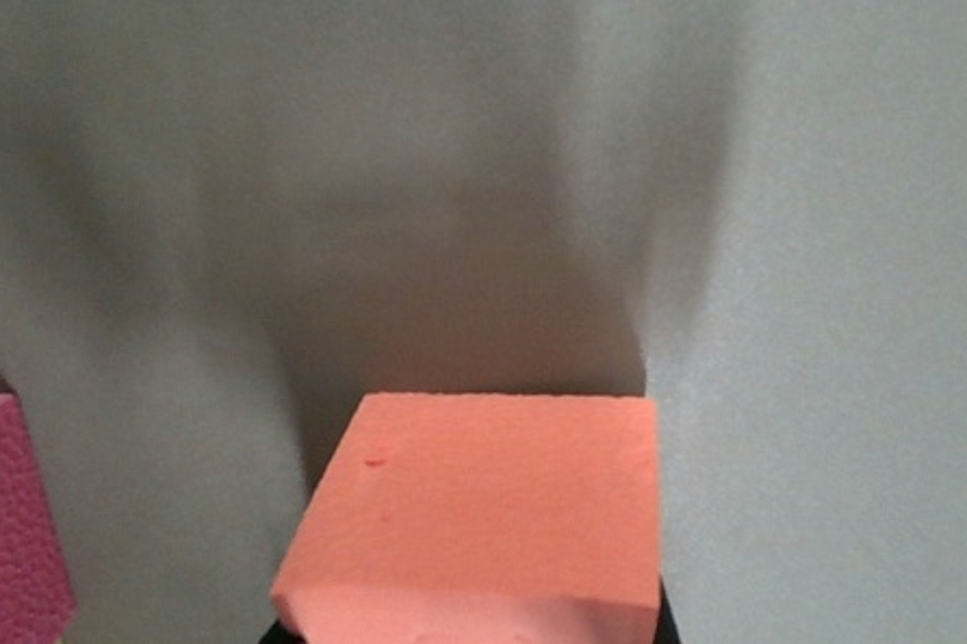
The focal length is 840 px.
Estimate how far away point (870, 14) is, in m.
0.146
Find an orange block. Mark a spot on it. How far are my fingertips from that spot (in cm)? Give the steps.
Where the fingertips would meet: pixel (485, 639), depth ≈ 16.4 cm
Orange block: pixel (467, 582), depth ≈ 12.4 cm
Forward = object depth − fingertip depth = 12.4 − 16.4 = -4.0 cm
Right of the fingertips ≈ 0.0 cm
Down from the fingertips ≈ -2.4 cm
Total distance = √(forward² + right² + down²) = √((-4.0)² + 0.0² + (-2.4)²) = 4.7 cm
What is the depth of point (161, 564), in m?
0.192
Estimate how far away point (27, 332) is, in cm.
16.7
